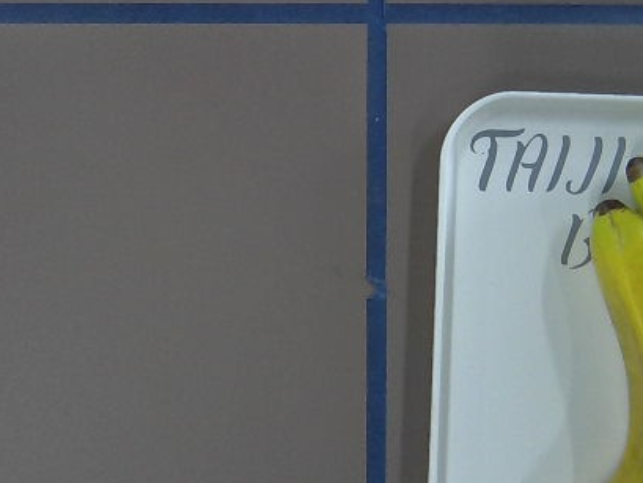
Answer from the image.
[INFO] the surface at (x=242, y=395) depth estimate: 0.37 m.
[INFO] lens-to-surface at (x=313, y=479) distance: 0.38 m.
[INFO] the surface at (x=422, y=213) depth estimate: 0.37 m.
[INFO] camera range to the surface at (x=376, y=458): 0.38 m.
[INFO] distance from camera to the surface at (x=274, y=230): 0.36 m.
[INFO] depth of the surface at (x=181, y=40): 0.35 m.
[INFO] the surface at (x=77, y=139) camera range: 0.35 m.
